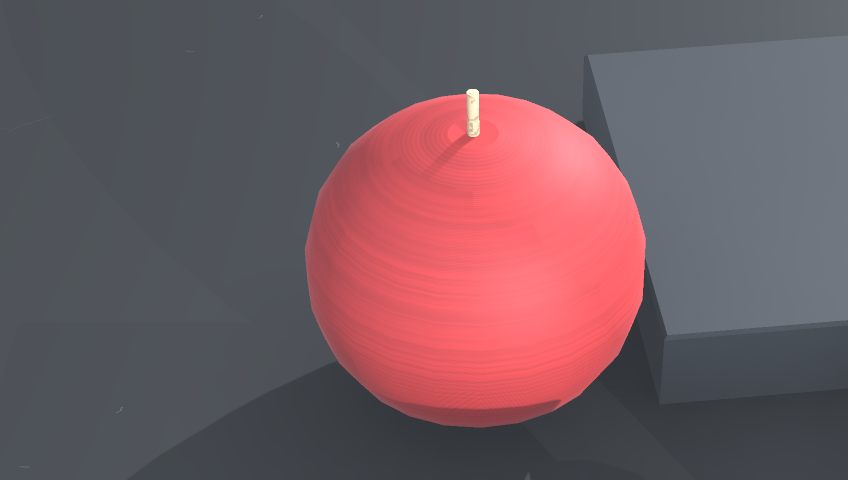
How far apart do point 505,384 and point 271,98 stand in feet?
0.53

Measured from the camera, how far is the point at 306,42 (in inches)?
21.36

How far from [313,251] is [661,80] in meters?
0.13

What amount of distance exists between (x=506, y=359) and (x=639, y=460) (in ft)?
0.16

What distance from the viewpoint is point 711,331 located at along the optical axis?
412 millimetres

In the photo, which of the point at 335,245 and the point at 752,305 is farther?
the point at 752,305

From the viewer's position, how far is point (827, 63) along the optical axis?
49.0cm

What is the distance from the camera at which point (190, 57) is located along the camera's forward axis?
53.8cm

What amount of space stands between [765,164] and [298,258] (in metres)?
0.12

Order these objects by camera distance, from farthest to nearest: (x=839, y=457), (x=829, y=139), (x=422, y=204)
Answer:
1. (x=829, y=139)
2. (x=839, y=457)
3. (x=422, y=204)

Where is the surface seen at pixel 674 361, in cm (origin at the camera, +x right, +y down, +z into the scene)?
(5.4, 2.6, 41.6)

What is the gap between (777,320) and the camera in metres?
0.41

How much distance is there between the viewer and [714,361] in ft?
1.37

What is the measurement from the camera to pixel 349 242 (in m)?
0.39

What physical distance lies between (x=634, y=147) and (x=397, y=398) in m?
0.10

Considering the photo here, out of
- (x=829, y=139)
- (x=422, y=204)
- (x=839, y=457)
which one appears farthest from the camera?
(x=829, y=139)

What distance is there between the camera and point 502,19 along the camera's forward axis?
549 millimetres

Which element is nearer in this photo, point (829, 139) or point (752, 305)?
point (752, 305)

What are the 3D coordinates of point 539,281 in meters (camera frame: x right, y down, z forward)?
(0.023, 0.008, 0.379)

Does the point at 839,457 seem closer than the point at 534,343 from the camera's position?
No

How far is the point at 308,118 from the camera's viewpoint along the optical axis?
0.51 m

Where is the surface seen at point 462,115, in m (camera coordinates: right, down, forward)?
(0.008, -0.026, 0.397)

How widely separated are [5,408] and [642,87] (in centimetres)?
17.6
